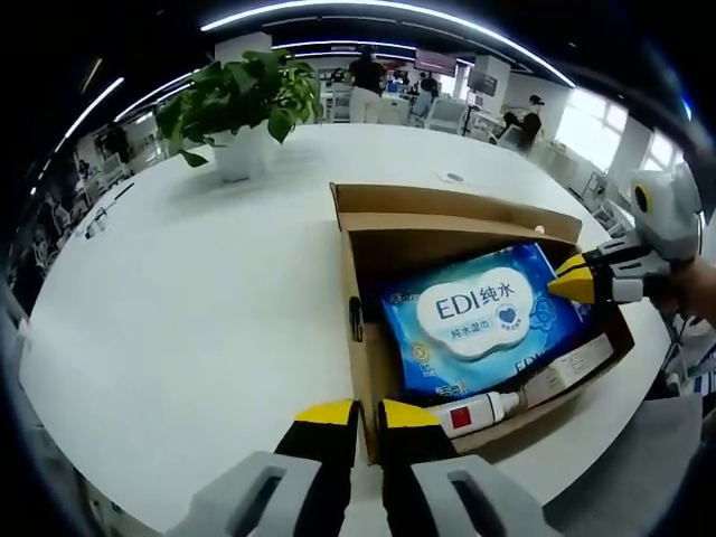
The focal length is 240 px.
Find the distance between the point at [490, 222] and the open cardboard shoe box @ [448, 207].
75 millimeters
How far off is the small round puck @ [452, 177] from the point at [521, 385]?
479 millimeters
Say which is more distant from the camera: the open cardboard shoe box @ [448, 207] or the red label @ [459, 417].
the open cardboard shoe box
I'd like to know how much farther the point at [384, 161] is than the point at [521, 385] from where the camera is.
336 millimeters
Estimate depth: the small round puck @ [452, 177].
486 millimeters
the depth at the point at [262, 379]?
182 millimeters
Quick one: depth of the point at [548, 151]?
2609 millimeters
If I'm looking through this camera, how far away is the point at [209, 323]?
210 millimeters
